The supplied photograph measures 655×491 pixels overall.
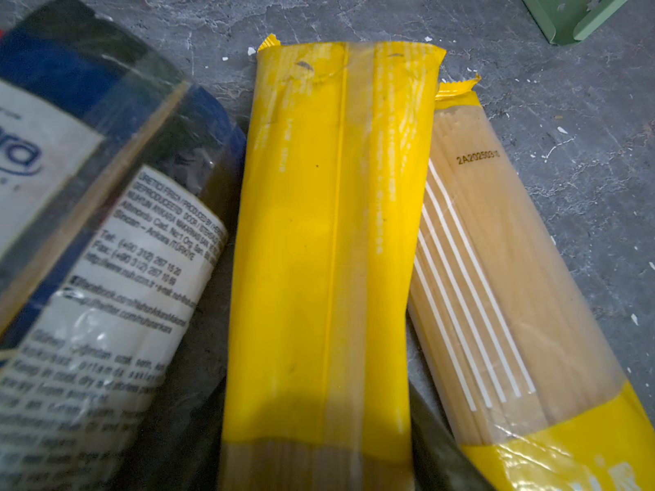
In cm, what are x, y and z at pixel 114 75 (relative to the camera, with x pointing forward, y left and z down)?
(7.4, 6.2, -4.6)

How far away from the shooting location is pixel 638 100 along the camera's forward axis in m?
0.276

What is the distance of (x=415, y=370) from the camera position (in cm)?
12.2

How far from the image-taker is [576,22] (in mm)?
242

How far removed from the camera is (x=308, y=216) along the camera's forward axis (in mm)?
87

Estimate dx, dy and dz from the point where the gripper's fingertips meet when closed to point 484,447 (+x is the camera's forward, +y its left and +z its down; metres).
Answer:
(0.009, -0.062, 0.021)

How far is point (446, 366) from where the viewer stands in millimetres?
112

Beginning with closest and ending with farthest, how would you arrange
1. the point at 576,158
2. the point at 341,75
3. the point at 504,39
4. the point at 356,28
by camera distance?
the point at 341,75 < the point at 356,28 < the point at 576,158 < the point at 504,39

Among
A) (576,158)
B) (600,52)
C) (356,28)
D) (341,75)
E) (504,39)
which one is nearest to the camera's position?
(341,75)

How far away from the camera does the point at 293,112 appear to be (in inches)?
3.93

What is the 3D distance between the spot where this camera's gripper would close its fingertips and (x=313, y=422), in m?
0.028

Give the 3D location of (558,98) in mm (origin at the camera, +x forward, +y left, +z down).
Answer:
(232, -190, -113)

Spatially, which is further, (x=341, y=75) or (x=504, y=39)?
(x=504, y=39)

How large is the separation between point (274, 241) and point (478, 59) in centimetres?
23.2

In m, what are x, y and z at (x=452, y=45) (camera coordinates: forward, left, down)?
(0.211, -0.096, -0.145)

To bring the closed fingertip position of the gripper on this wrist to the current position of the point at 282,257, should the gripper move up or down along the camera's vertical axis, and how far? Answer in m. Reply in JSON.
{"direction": "up", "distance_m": 0.043}

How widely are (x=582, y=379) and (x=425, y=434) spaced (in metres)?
0.082

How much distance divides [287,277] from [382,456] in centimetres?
4.7

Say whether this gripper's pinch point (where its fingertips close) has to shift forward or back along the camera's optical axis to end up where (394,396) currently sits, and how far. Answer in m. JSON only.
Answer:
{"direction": "back", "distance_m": 0.024}

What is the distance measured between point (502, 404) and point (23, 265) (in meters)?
0.148

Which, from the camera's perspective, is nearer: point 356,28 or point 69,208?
point 69,208

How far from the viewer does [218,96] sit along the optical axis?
13.3 cm

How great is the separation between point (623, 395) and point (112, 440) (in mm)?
173

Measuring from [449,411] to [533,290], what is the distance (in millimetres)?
58

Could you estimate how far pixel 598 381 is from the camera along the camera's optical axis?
11.3 centimetres

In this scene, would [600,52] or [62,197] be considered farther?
[600,52]

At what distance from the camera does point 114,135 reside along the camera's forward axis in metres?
0.071
